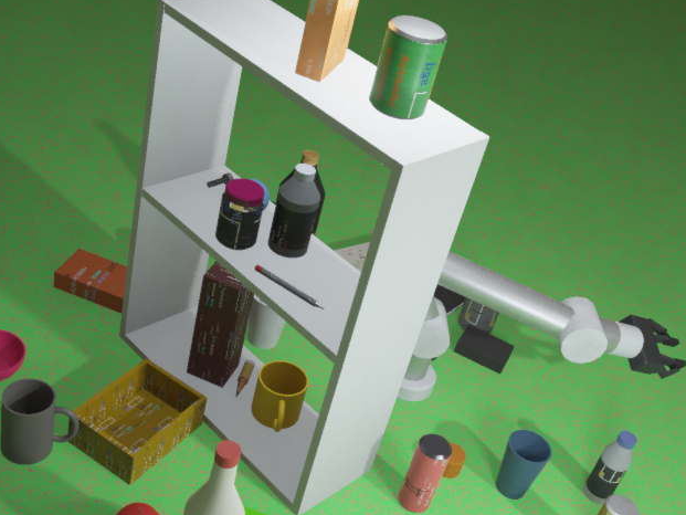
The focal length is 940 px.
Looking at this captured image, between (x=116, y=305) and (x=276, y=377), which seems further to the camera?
(x=116, y=305)

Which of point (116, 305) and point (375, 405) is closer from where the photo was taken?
point (375, 405)

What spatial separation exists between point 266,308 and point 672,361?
72.7 cm

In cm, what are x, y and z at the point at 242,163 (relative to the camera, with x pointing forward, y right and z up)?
(225.9, -24.1, 22.6)

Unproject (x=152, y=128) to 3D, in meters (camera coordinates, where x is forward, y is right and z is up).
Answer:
(1.436, -0.289, 0.196)

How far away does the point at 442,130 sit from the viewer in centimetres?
118.6

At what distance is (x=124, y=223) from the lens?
195.7cm

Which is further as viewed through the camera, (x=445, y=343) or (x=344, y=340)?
(x=445, y=343)

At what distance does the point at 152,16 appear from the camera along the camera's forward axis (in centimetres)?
282.8

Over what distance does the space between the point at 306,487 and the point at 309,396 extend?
27.5 cm

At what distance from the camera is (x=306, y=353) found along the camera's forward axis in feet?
5.774

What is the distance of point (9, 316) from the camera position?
1661mm

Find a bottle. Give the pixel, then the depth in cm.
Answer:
(295, 213), 138.3 cm

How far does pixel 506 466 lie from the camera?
155.1 cm

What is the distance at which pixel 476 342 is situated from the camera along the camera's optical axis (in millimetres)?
1858

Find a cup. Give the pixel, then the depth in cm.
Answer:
(518, 469), 153.0 cm

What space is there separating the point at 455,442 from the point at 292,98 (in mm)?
750

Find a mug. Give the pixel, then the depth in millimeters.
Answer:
[277, 405], 1535 millimeters

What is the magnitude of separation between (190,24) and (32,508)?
723 mm

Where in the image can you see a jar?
[240,213]

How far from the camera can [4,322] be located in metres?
1.647
